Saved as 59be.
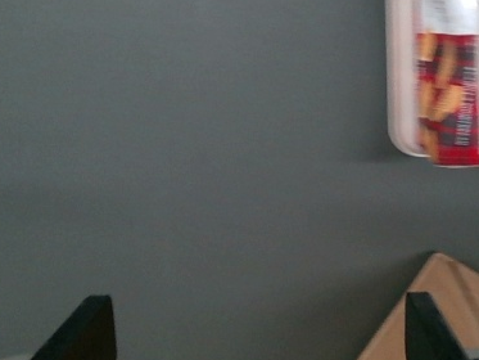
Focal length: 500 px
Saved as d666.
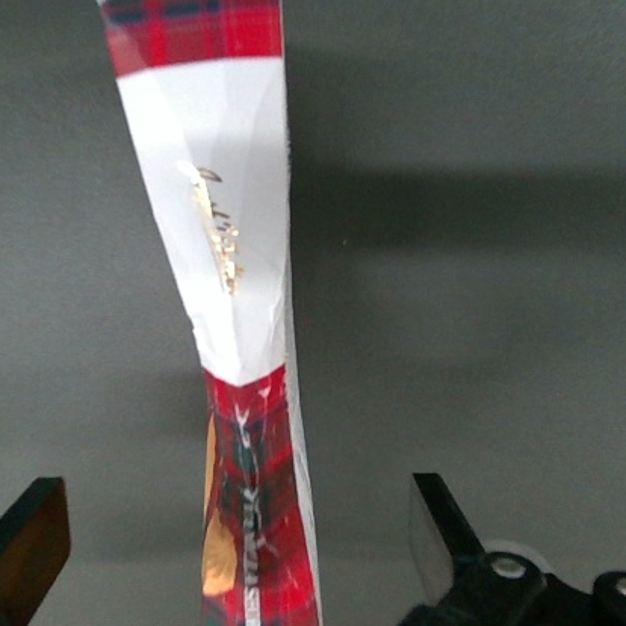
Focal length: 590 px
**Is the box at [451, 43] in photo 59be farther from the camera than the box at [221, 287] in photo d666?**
Yes.

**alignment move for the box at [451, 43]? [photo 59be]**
15.6 centimetres to the right / 9.0 centimetres up.

